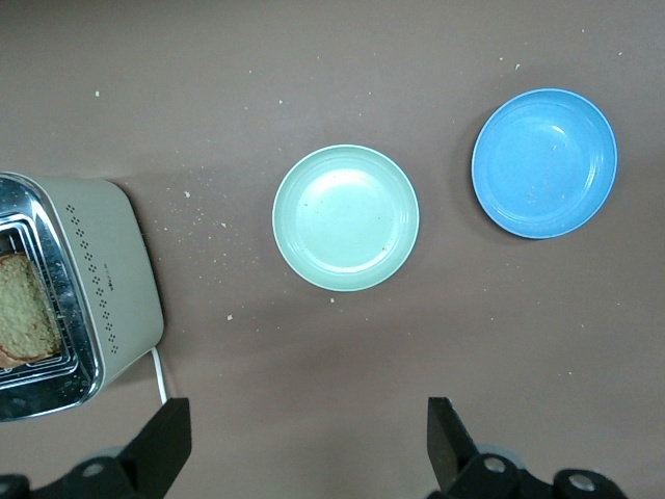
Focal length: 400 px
Compared with the gripper, is the bread slice seen at (28, 337) farther left? True or false?
True.

In the image, is the bread slice seen at (28, 337) down or up with respect to the toaster seen at (75, 226)?
Down.

Is the gripper to the right or left of the toaster seen at (75, 226) in the image?
Right.

